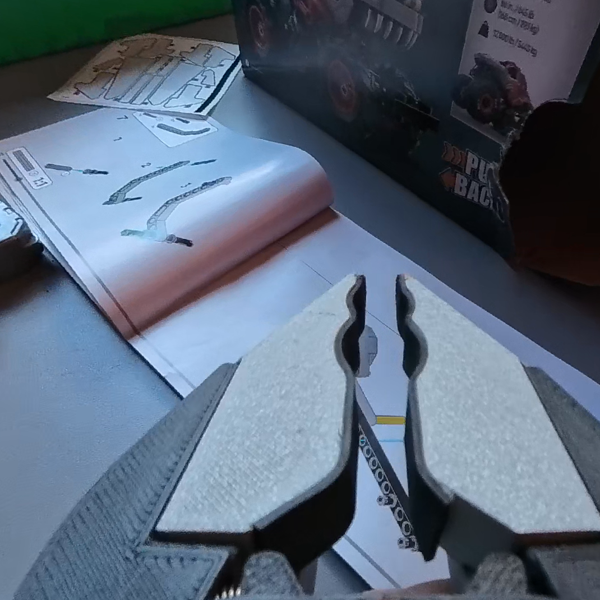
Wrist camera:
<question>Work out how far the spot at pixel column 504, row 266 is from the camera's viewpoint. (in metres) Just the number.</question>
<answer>0.230</answer>
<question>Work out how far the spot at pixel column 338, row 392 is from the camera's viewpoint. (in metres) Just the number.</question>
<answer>0.087</answer>
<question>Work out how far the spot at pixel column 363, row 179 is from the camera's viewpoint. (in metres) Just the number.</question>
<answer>0.285</answer>
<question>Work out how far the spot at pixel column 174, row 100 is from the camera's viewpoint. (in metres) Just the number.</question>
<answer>0.353</answer>
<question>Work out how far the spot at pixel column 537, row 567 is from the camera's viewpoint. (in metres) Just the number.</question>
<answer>0.054</answer>
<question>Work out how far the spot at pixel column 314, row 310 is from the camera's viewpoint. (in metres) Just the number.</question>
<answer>0.115</answer>
